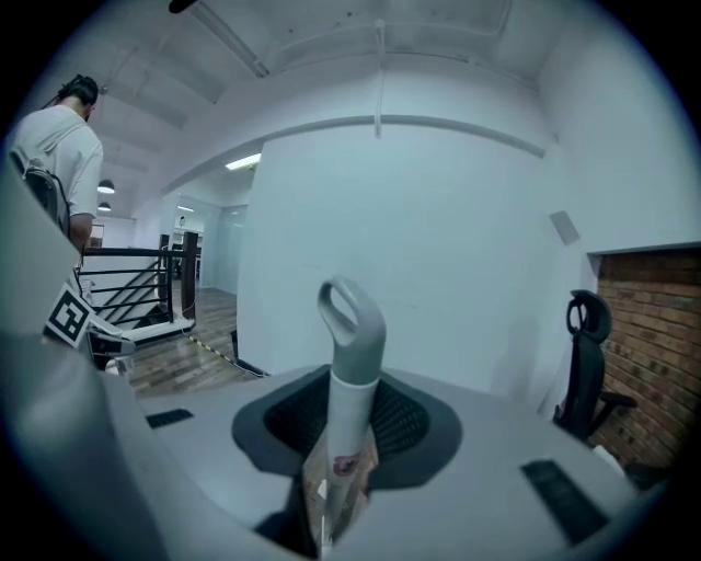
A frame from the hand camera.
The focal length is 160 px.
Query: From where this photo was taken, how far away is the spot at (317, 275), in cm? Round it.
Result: 105 centimeters
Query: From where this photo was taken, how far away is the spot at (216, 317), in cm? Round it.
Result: 221 centimeters
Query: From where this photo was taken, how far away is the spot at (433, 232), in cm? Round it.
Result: 86 centimeters
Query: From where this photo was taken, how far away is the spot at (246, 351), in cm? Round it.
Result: 127 centimeters
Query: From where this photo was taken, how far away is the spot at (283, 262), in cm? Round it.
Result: 111 centimeters
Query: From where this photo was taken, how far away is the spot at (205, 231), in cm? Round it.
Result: 343 centimeters
